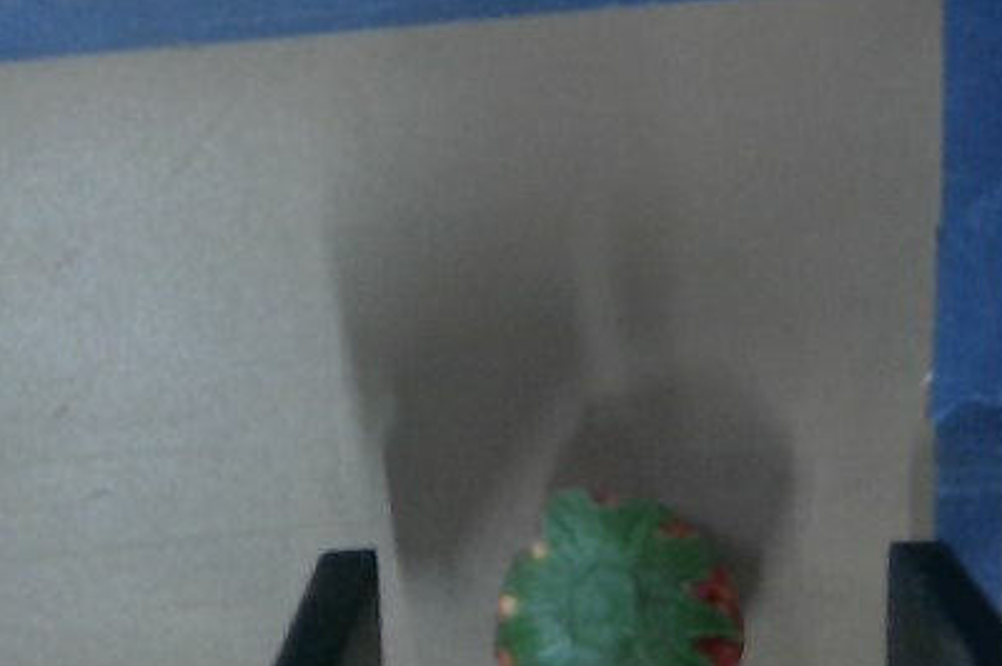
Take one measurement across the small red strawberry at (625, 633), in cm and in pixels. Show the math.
Real size ≈ 2.9 cm
Endpoints: (499, 617), (743, 648)
Size in pixels = √((743 - 499)² + (648 - 617)²) = 246 px
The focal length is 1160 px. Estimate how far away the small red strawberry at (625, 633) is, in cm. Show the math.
Distance = focal length · real size / size in pixels = 1160 · 2.9 / 246 = 13.7 cm
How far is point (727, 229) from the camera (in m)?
0.150
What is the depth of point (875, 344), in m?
0.154
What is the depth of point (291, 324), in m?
0.153
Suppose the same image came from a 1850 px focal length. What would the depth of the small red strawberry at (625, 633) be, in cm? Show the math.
Distance = focal length · real size / size in pixels = 1850 · 2.9 / 246 = 21.8 cm
